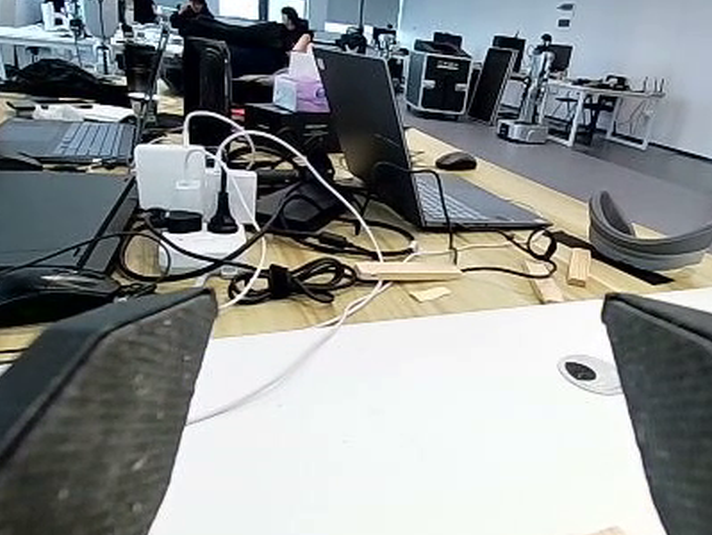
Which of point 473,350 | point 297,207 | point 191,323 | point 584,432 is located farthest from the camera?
point 297,207

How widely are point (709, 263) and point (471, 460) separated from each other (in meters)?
0.631

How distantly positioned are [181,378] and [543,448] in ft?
1.067

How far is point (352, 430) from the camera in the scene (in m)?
0.359

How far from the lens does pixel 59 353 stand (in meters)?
0.069

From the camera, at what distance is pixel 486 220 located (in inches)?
32.85

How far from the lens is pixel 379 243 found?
2.369 feet

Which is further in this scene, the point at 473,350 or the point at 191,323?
the point at 473,350

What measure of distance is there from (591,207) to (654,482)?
2.505 feet

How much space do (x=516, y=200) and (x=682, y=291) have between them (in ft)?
1.312

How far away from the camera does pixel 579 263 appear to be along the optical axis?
70.0cm

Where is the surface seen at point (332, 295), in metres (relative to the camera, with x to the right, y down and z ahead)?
(-0.023, 0.028, 0.557)

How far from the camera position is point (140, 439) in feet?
0.252

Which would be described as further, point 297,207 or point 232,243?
point 297,207

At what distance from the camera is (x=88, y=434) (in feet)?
0.220

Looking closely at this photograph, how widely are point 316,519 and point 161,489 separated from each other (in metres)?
0.234

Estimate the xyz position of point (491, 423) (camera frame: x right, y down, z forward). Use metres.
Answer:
(0.097, 0.112, 0.374)

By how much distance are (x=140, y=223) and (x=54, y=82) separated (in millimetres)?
1053

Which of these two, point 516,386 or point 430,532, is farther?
point 516,386

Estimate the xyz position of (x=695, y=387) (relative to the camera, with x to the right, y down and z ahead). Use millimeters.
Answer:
(44, 16, 66)

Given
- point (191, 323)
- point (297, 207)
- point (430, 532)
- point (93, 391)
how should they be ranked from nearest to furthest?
point (93, 391)
point (191, 323)
point (430, 532)
point (297, 207)

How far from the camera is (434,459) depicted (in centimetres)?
33.8

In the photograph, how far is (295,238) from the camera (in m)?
0.696
